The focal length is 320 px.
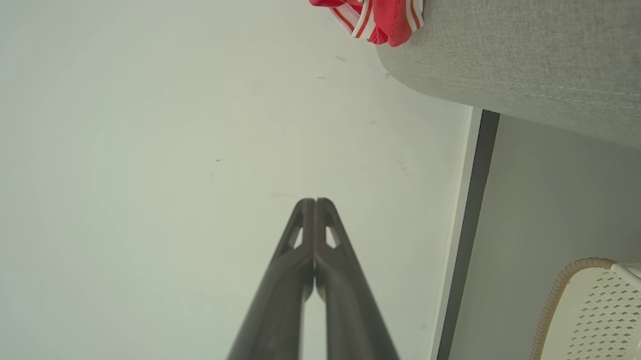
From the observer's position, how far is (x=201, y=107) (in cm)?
58.9

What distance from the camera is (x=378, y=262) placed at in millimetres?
763

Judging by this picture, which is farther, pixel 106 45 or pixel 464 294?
pixel 464 294

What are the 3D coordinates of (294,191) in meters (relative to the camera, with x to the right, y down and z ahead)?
(-0.056, 0.026, 0.669)

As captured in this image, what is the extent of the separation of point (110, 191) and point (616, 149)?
871 millimetres

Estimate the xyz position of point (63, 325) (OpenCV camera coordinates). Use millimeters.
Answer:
(-640, 362, 738)

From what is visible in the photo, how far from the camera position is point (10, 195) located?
23.78 inches

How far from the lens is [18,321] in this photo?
715mm

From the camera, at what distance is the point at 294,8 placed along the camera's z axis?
54.2 cm

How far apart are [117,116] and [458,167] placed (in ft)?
2.269

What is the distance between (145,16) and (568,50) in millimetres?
591

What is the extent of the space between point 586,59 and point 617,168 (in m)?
0.408

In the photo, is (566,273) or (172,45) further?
(172,45)

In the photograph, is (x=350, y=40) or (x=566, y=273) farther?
(x=350, y=40)

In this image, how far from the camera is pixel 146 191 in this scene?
638 mm

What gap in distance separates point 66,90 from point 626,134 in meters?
0.736

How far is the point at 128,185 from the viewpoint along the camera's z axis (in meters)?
0.628

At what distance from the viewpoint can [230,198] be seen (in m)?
0.663

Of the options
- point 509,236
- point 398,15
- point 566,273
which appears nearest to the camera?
point 398,15

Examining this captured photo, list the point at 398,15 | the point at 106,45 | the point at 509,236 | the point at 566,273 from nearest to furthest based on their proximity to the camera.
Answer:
the point at 398,15, the point at 566,273, the point at 106,45, the point at 509,236

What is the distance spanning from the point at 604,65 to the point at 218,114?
565 mm

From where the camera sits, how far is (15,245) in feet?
2.108

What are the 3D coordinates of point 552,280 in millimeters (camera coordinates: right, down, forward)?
(421, 183, 533)
